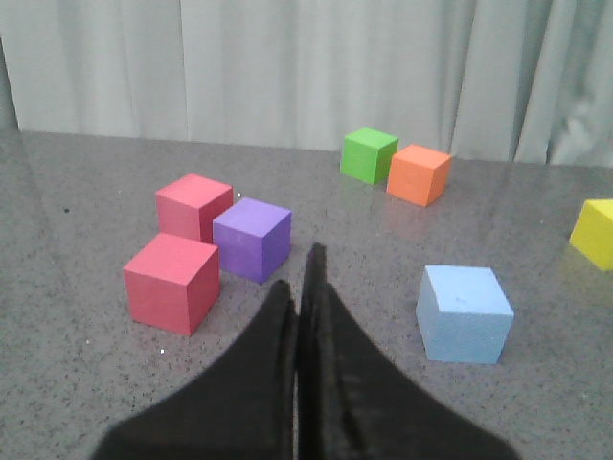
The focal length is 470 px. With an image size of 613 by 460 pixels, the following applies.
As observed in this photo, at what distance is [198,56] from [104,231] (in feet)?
1.062

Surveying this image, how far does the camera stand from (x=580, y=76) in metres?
0.733

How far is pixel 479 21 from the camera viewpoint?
67.2cm

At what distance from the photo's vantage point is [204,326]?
16.90 inches

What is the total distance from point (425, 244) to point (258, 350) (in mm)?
499

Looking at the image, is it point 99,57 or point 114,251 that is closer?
point 114,251

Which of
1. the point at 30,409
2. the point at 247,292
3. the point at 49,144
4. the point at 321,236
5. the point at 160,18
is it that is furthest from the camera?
the point at 49,144

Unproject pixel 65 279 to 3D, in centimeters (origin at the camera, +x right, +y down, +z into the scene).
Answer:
(-24.3, 7.1, 47.7)

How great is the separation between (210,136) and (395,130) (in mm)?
310

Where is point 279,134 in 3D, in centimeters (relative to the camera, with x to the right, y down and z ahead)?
(-4.7, -12.5, 79.0)

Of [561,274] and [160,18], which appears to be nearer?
[561,274]

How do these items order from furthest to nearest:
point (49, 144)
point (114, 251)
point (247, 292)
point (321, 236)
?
point (49, 144) > point (321, 236) > point (114, 251) > point (247, 292)

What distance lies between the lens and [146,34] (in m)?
0.719

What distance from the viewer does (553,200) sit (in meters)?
0.676

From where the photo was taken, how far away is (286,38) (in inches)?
28.03

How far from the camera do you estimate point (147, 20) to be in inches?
27.88

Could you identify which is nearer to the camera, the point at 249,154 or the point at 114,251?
the point at 114,251

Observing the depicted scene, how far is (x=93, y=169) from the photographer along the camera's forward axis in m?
0.693

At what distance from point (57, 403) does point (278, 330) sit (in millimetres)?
339

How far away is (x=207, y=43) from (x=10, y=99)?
0.354 meters

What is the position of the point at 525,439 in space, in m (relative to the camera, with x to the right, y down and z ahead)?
(0.160, 0.169, 0.348)

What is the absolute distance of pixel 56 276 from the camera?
481 millimetres

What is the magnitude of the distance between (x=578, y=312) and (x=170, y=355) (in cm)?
39.4
